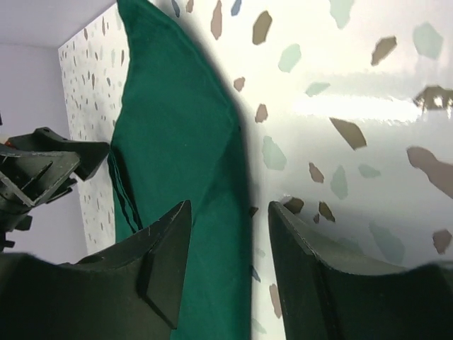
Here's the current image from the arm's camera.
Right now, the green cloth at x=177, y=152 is nine centimetres from the gripper tips.
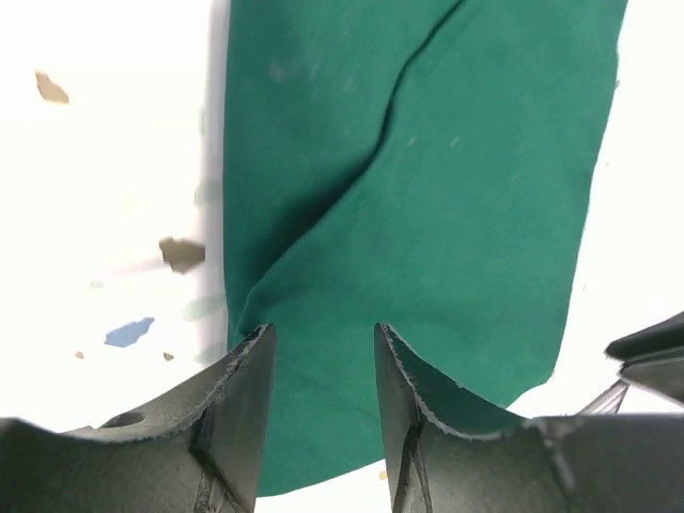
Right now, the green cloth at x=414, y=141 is ten centimetres from the gripper tips.
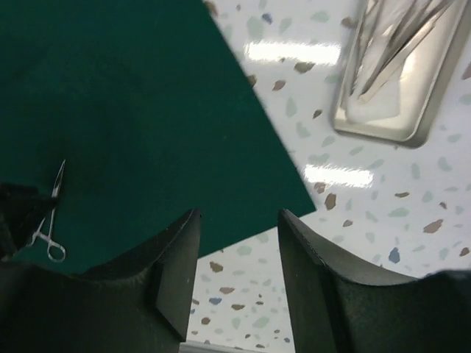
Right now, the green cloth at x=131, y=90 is twenty-three centimetres from the gripper tips.
